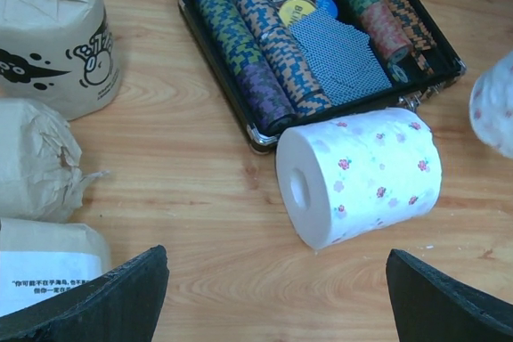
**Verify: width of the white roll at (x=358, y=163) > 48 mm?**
Yes.

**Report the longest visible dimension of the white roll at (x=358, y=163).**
Around 145 mm.

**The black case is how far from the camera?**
Around 440 mm.

